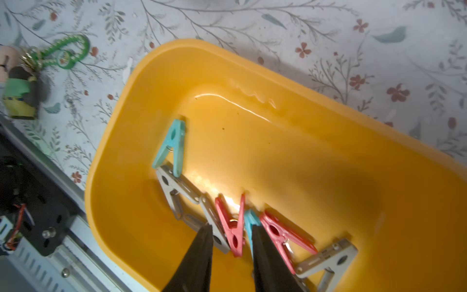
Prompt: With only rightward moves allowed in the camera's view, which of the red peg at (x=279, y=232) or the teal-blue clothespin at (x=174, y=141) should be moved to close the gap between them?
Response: the teal-blue clothespin

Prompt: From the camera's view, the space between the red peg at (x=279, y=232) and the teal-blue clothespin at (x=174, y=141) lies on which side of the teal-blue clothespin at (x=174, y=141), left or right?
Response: right

